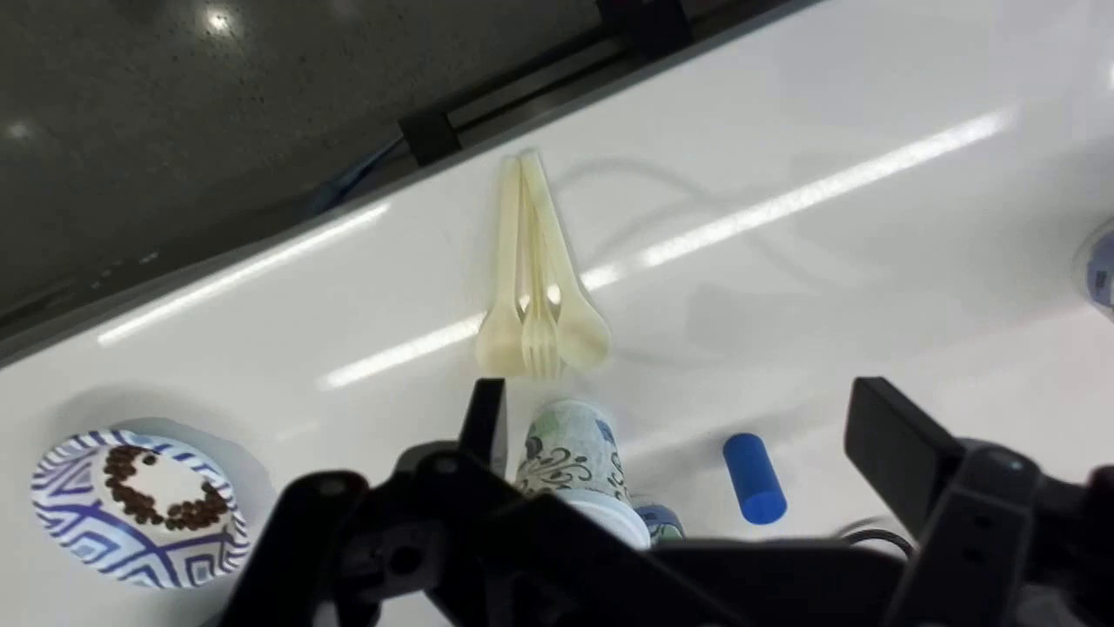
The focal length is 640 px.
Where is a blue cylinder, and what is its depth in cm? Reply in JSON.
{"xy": [760, 495], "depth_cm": 40.8}
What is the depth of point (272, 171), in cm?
132.0
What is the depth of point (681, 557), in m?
0.09
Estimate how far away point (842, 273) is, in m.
0.41
